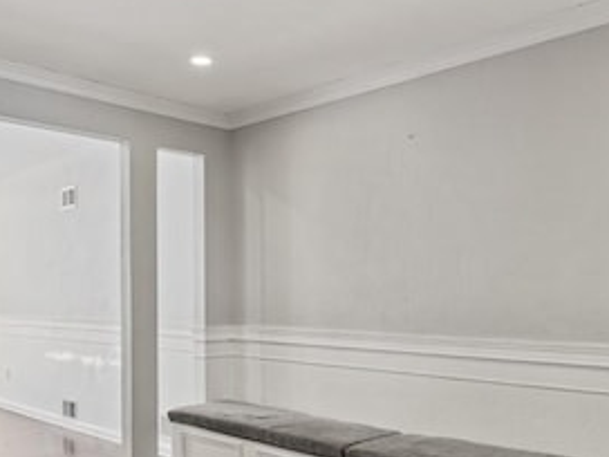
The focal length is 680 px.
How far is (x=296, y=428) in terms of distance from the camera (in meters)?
3.46

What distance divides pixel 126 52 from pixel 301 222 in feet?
4.57

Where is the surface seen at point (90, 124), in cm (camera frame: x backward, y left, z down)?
(-417, 124, -59)

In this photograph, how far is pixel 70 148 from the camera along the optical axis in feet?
20.6

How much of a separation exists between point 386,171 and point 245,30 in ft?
3.49

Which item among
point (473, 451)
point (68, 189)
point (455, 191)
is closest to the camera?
point (473, 451)

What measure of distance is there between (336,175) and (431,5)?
51.5 inches

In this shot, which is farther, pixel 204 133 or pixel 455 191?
pixel 204 133

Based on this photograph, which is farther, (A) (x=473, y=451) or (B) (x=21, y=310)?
(B) (x=21, y=310)

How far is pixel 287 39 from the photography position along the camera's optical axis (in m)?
3.48

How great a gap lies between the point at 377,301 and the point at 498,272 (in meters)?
0.81

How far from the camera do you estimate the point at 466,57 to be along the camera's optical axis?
345 centimetres

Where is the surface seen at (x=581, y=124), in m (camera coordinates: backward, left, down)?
(-2.97, -1.22, -0.45)

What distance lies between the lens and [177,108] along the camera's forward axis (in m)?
4.58

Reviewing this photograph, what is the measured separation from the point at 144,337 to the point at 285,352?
89 centimetres

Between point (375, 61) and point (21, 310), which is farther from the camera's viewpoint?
point (21, 310)

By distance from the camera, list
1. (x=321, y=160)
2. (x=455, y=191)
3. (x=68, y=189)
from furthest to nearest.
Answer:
(x=68, y=189) > (x=321, y=160) > (x=455, y=191)

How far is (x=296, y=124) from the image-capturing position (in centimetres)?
441

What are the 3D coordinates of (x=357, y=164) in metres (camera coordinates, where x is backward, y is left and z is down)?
(-4.00, -0.32, -0.36)

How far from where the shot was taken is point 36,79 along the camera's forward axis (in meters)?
3.94

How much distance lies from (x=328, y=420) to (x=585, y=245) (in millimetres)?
1714

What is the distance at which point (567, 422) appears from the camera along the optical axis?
287 centimetres

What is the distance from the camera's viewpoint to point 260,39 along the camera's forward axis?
3.48 metres
